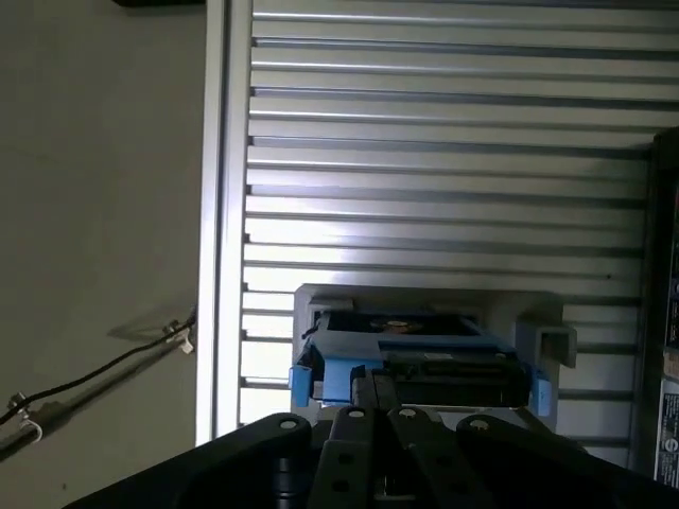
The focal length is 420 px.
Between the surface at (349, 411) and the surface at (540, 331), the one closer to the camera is the surface at (349, 411).
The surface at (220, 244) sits thirty-four centimetres from the camera.
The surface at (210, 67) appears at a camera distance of thirty-four centimetres.
